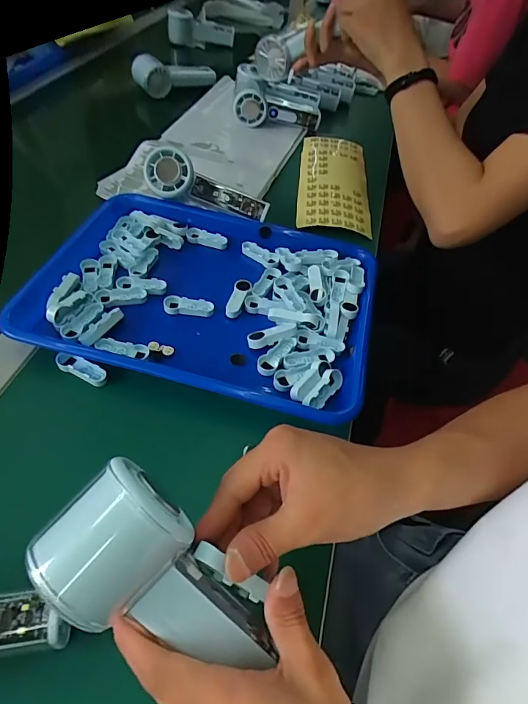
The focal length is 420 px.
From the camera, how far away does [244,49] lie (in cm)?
92.1

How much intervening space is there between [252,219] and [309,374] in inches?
8.84

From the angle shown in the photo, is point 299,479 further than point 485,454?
No

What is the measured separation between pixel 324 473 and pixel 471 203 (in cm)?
34.9

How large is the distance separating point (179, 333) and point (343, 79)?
2.035 feet

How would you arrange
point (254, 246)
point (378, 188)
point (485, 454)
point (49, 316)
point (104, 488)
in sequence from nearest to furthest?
1. point (104, 488)
2. point (485, 454)
3. point (49, 316)
4. point (254, 246)
5. point (378, 188)

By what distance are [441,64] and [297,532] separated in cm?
127.9

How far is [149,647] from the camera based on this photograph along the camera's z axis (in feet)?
0.65

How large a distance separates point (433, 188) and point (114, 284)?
1.119 feet

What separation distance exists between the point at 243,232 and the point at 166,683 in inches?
16.59

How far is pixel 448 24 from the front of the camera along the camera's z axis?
1.08 meters

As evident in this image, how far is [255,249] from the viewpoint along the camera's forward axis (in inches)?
19.43

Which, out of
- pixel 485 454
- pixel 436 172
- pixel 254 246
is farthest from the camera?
pixel 254 246

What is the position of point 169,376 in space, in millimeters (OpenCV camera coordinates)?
(-79, 20, 350)

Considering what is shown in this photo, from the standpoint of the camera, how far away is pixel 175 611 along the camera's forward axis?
8.11 inches

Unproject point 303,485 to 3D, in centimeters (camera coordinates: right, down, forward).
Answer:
(2.1, 7.0, 22.2)

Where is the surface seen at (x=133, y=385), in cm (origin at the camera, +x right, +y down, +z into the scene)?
(-11.6, 3.0, 37.4)

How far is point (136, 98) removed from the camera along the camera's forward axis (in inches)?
28.92

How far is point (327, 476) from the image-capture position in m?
0.22

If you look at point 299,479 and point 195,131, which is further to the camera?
point 195,131

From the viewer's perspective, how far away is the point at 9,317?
1.194 feet

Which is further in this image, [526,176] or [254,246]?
[254,246]

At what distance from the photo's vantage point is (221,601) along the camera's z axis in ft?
0.70
